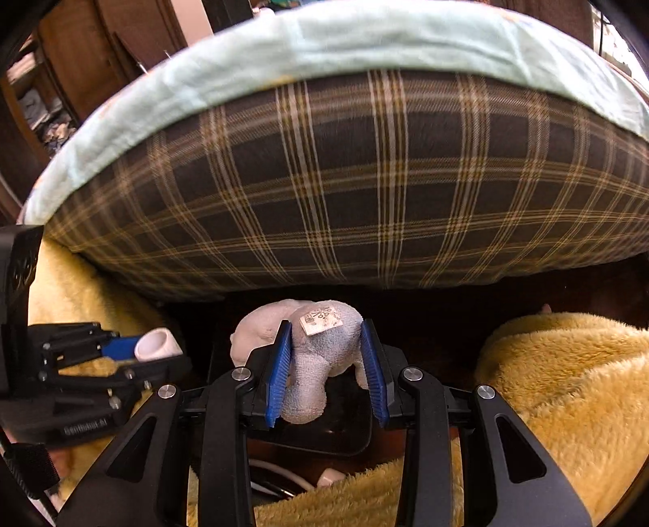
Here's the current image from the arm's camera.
### Who is nearer to the camera, pixel (x=470, y=279) or pixel (x=390, y=92)?
(A) pixel (x=470, y=279)
(B) pixel (x=390, y=92)
B

### Compare the depth of pixel (x=218, y=268) and pixel (x=454, y=361). Which is farther?
(A) pixel (x=454, y=361)
(B) pixel (x=218, y=268)
A

### depth check: pixel (x=251, y=325) vs pixel (x=370, y=352), which is farther
(A) pixel (x=251, y=325)
(B) pixel (x=370, y=352)
A

### What's the range from the camera to pixel (x=341, y=326)?
(A) 0.113 meters
(B) 0.067 meters
A

